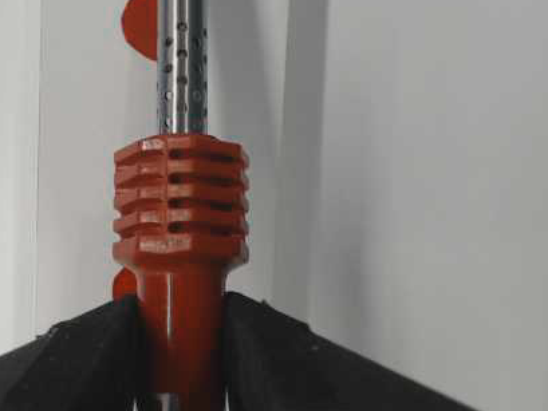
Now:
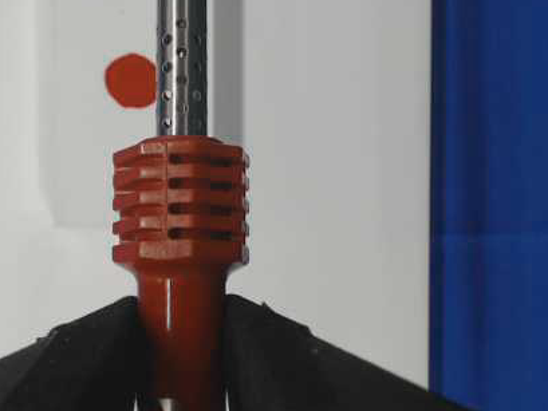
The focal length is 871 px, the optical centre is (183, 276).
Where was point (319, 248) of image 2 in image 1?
out of view
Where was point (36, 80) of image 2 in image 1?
[15, 261]
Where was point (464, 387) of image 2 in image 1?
out of view
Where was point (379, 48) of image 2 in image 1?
[504, 223]
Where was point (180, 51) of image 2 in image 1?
moved
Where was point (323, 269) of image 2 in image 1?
out of view
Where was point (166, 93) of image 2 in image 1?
moved
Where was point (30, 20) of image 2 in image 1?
[8, 175]
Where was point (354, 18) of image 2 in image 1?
[471, 179]
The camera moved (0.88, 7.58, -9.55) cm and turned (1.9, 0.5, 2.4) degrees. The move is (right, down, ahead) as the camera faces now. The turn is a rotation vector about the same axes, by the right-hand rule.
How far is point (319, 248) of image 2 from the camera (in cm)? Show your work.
In image 1: out of view, so can't triangulate
Depth by eye ≈ 32.9 cm
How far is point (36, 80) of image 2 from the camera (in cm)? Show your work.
In image 1: (15, 261)
Lens distortion: small
Corrected for the turn = (15, 261) rotated by (-1.9, -0.5, -2.4) degrees = (7, 297)
Disparity in y = 297 − 80 = 217 px
Pixels from centre = 297 − 276 = 21 px
Depth = (focal length × move down − pixels from centre × move ahead) ÷ disparity = (871 × 7.58 − 21 × (-9.55)) ÷ 217 = (6602.18 − (-200.55)) ÷ 217 = 6802.73 ÷ 217 = 31.3 cm
